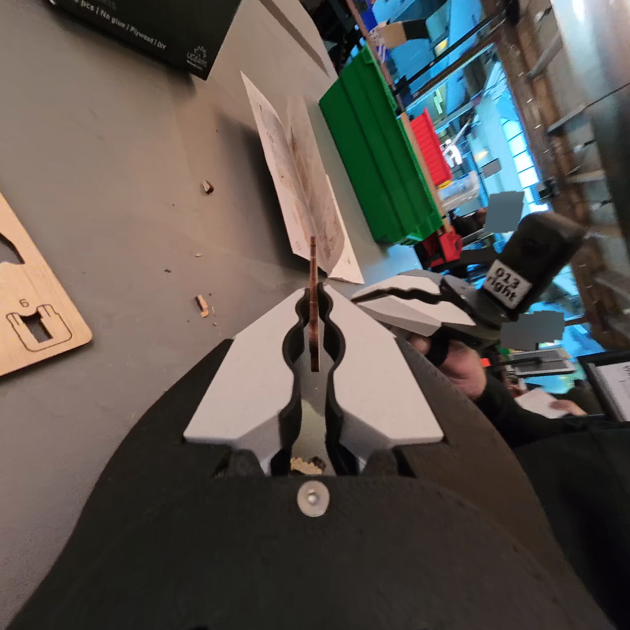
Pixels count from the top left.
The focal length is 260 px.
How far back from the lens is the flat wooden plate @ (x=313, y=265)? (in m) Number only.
0.156
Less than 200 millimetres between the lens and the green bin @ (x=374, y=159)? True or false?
False
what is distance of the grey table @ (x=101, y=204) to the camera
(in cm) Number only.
11.7
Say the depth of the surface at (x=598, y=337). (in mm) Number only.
4927
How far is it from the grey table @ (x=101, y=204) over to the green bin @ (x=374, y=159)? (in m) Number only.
0.419
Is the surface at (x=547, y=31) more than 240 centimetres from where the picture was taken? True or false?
True
